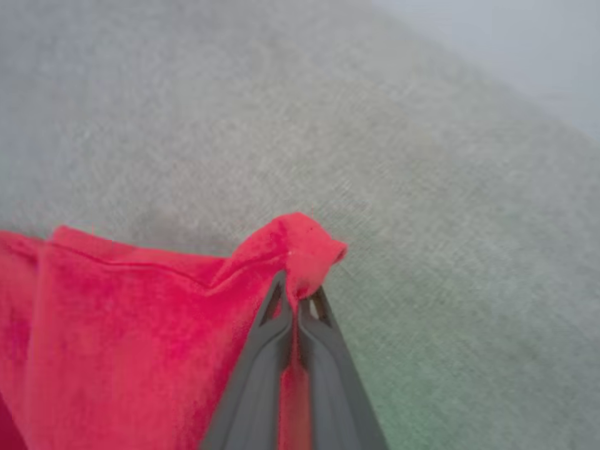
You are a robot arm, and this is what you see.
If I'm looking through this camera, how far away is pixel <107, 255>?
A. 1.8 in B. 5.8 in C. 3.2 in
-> B
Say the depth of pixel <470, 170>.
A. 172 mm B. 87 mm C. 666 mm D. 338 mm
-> A
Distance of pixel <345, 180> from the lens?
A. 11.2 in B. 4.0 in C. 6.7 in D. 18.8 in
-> C
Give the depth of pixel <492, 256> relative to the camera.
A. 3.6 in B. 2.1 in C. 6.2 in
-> C
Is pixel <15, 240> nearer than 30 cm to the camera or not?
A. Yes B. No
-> A
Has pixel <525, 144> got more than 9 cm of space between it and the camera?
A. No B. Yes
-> B
